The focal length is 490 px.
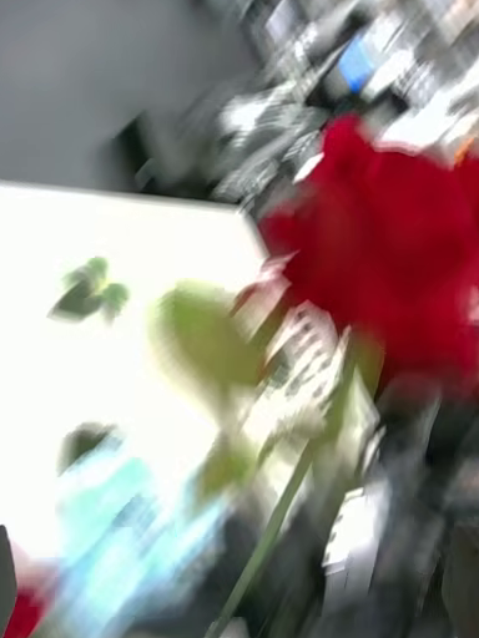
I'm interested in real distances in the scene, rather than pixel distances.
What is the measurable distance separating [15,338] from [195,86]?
3.37 meters

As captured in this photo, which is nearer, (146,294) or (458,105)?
(146,294)

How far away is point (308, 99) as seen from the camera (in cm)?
215.9

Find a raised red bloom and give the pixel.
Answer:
[402,248]

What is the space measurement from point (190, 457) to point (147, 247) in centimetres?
31.3

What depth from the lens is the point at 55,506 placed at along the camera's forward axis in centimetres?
44.2

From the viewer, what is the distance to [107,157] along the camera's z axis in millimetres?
2188

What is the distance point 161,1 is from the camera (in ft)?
11.53

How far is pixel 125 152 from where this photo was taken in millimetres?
2232

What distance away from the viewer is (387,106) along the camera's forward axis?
196.2cm

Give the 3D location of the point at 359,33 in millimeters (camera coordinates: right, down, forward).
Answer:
(500, -1192, 1976)

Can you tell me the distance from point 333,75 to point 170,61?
162.8 centimetres

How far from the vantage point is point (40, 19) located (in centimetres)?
217.8

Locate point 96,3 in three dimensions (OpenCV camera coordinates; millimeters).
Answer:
(-815, -1809, 2681)

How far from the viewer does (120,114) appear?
2420mm

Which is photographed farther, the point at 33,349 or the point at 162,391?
the point at 162,391

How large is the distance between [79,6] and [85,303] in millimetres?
2640

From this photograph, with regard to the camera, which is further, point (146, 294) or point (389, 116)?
point (389, 116)
